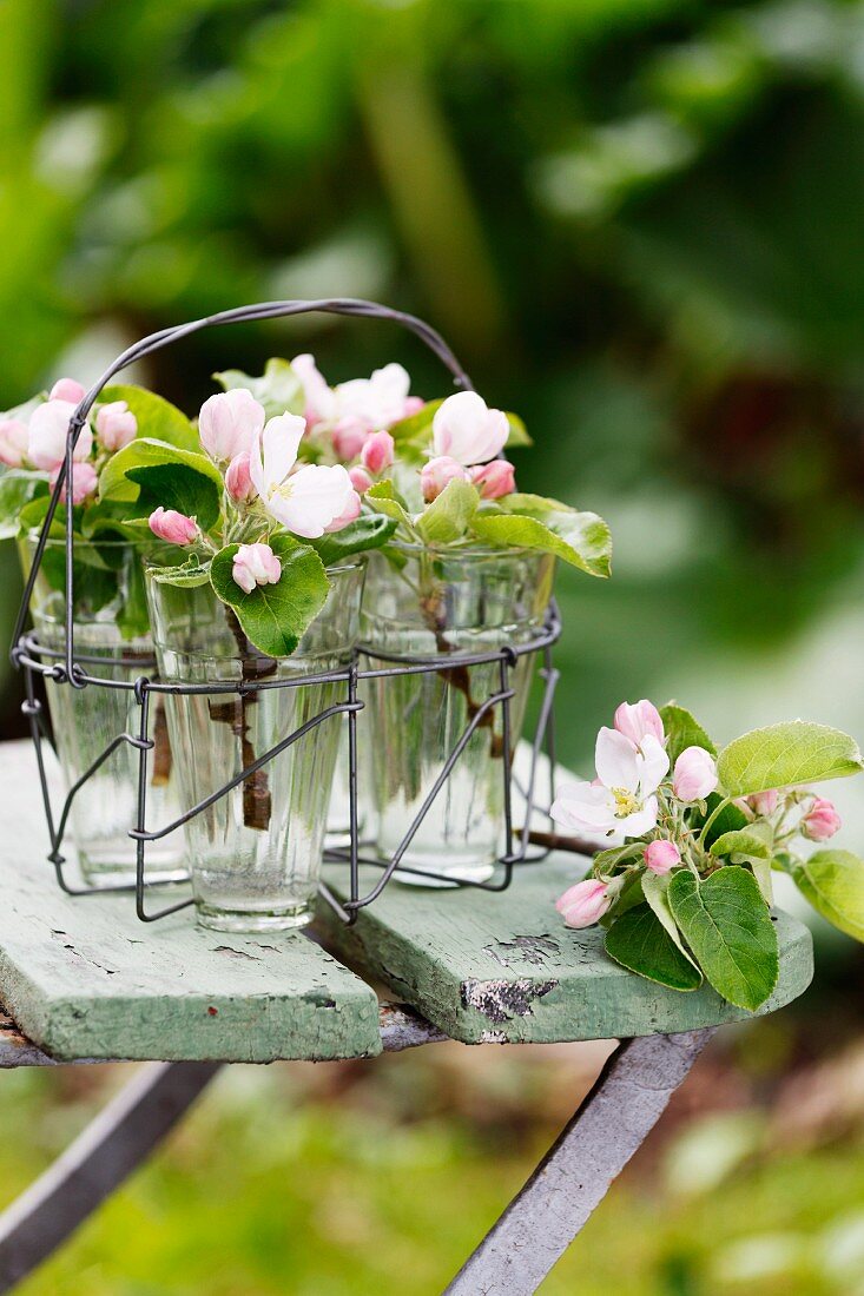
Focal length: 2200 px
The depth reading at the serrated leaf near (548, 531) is 71.3 cm.
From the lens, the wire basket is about 70.8 cm away.
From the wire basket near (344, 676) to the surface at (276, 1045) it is 12.1 cm.
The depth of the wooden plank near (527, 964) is 69.2 cm.
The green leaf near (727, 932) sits 67.5 cm from the camera.
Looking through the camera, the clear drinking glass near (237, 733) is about 70.4 cm away.
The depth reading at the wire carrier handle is 73.4 cm.
